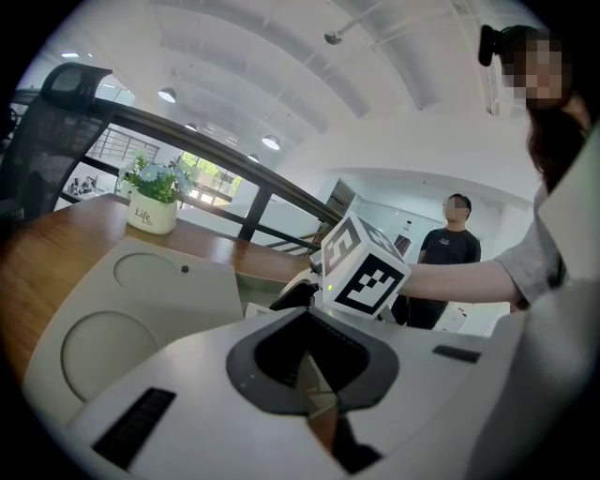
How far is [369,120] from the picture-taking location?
2323mm

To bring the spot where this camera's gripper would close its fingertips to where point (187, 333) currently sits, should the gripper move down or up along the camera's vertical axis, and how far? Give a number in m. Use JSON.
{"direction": "down", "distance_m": 0.028}

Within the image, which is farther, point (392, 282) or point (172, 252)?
point (172, 252)

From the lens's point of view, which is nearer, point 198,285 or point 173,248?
point 198,285

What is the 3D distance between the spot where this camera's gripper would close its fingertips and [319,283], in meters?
0.068

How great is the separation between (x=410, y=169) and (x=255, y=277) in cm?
233.6

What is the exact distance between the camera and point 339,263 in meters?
0.119

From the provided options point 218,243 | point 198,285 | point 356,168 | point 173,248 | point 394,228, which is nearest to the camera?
point 198,285

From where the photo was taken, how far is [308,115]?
10.550ft

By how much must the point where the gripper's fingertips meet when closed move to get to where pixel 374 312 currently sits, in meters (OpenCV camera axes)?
(0.061, 0.016, 0.008)

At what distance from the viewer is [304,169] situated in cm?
390.3

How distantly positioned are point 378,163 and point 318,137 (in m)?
2.622

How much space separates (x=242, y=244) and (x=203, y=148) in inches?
14.27

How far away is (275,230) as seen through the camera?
65.5 cm

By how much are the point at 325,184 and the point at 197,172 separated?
3.450 m

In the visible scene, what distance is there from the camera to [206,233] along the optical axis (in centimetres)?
39.4

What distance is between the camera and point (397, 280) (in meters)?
0.109

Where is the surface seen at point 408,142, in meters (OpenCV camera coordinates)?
(1.645, -1.516, 1.627)

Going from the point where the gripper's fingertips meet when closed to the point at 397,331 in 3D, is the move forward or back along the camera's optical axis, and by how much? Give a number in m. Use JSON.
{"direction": "back", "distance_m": 0.052}

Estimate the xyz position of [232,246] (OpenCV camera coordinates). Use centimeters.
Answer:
(-21.6, 2.0, 41.9)

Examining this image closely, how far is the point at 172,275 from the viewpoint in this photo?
5.33 inches

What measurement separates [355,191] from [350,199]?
1.255 ft

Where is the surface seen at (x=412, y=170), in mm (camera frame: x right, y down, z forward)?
(1536, -965, 1551)

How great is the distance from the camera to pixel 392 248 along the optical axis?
0.399 ft

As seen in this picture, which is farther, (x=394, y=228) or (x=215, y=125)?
(x=215, y=125)

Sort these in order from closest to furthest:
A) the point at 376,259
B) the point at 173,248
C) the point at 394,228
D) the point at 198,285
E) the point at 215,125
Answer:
1. the point at 376,259
2. the point at 198,285
3. the point at 173,248
4. the point at 394,228
5. the point at 215,125

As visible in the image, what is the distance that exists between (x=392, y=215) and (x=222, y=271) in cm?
416.7
